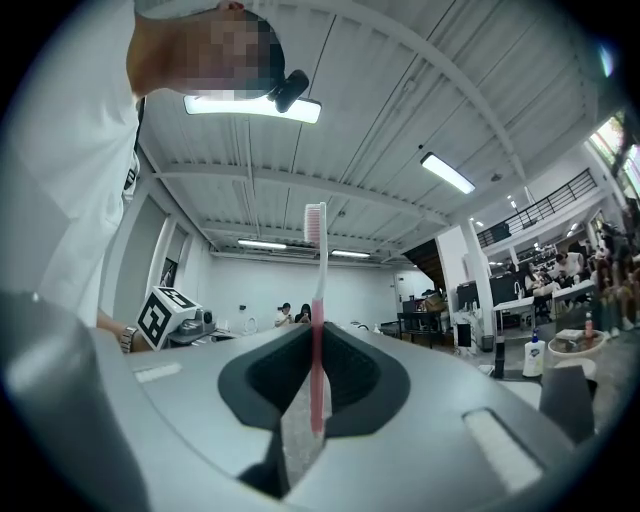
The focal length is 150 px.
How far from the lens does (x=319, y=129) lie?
1433mm

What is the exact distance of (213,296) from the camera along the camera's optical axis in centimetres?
404.1

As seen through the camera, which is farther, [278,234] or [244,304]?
[244,304]

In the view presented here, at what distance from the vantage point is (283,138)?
152.2 cm

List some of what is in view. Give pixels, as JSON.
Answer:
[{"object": "toothbrush", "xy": [316, 329]}]

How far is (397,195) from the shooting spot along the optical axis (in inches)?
97.04

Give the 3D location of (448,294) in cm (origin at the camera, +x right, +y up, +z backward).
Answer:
(315.3, -104.2, -298.1)

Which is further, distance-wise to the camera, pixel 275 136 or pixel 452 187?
pixel 452 187

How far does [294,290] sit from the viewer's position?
4.829 m

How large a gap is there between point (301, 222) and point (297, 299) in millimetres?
2612

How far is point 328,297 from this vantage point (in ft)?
16.199

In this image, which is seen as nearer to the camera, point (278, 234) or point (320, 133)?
point (320, 133)

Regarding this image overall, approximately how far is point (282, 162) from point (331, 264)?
3.839 metres

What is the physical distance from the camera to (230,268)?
14.799 feet

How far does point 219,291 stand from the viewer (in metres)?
4.162

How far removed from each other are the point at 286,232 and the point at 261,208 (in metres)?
0.953

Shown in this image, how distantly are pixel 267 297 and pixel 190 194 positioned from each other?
137.95 inches

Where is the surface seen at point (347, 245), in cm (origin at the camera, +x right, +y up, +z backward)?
(76.0, 18.2, -411.1)
